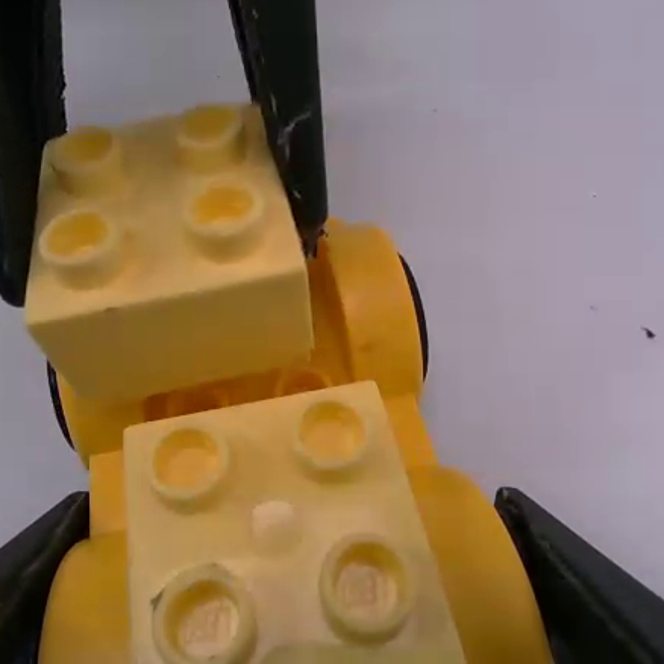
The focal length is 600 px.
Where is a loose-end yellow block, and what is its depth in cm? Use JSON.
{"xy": [162, 263], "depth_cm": 6.8}
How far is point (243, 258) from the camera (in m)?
0.07
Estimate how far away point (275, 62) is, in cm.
6.8
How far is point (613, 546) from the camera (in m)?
0.10
